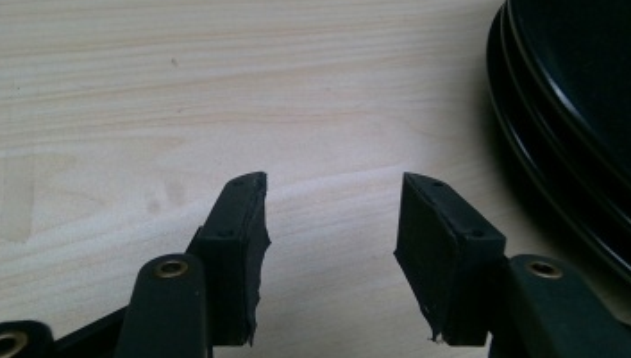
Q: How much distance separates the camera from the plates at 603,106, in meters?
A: 0.127 meters
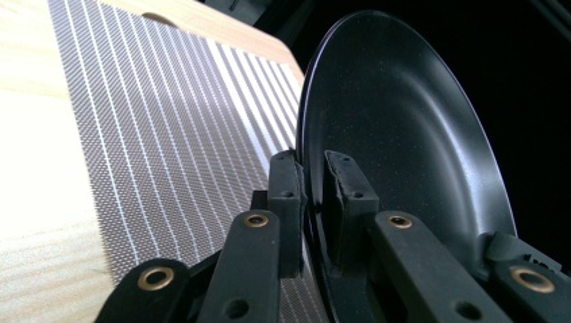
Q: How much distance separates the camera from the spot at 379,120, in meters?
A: 0.197 meters
